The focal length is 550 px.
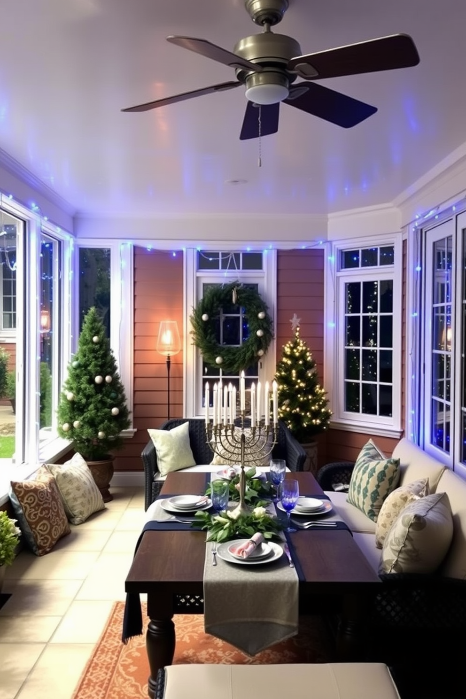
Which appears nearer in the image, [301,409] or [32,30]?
[32,30]

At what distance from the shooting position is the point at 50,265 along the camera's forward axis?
530 centimetres

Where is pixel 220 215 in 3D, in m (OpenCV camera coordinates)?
(-0.13, -1.39, 5.71)

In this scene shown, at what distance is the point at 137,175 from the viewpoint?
14.0 feet

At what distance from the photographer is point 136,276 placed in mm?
5789

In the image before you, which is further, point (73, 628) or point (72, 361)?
point (72, 361)

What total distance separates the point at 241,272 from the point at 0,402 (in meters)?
2.76

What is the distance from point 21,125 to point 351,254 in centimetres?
352

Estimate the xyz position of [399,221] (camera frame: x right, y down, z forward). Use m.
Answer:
(1.56, -1.19, 5.16)

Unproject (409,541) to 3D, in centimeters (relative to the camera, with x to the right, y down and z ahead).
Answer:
(80, 87, 249)

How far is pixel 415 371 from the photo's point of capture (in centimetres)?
486

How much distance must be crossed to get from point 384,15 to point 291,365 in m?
3.62

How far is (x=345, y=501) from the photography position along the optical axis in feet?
12.8

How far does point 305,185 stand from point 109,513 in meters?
3.31

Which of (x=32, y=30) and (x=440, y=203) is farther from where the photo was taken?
(x=440, y=203)

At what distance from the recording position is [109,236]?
18.8 feet

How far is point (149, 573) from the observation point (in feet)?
7.32

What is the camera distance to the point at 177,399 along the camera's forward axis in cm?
583

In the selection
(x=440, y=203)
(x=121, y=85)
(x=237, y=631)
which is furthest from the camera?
(x=440, y=203)

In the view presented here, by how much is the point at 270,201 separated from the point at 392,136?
185 centimetres

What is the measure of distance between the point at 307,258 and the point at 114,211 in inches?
81.1

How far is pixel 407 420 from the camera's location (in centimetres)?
500

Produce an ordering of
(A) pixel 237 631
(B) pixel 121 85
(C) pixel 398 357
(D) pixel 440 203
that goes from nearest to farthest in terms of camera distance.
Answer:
1. (A) pixel 237 631
2. (B) pixel 121 85
3. (D) pixel 440 203
4. (C) pixel 398 357
